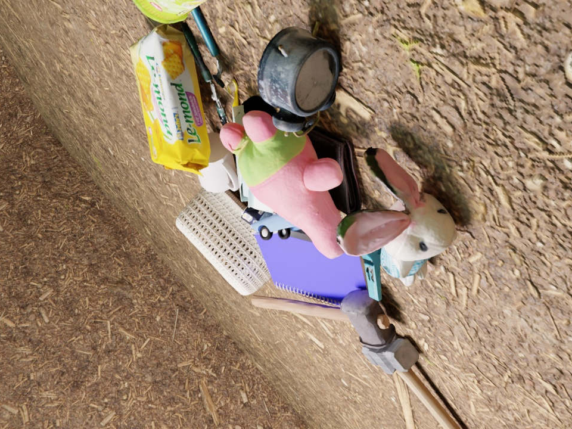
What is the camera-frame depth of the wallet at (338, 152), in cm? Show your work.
Opposite edges: (316, 126), (349, 214)
Real size across the view ≈ 12.7 cm
Apparent size = √((349 - 316)² + (214 - 126)²) = 94 px
Focal length ≈ 550 px
Distance = focal length × real size / apparent size = 550 × 12.7 / 94 = 74.3 cm
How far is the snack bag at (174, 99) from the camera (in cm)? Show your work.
Opposite edges: (162, 24), (191, 172)
Real size across the view ≈ 25.6 cm
Apparent size = √((191 - 162)² + (172 - 24)²) = 151 px
Distance = focal length × real size / apparent size = 550 × 25.6 / 151 = 93.2 cm
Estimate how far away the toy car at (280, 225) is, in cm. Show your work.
Opposite edges: (242, 218), (307, 234)
Real size across the view ≈ 10.4 cm
Apparent size = √((307 - 242)² + (234 - 218)²) = 67 px
Distance = focal length × real size / apparent size = 550 × 10.4 / 67 = 85.4 cm
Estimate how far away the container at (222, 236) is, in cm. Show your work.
Opposite edges: (192, 199), (268, 281)
Real size across the view ≈ 23.0 cm
Apparent size = √((268 - 192)² + (281 - 199)²) = 112 px
Distance = focal length × real size / apparent size = 550 × 23.0 / 112 = 112.9 cm
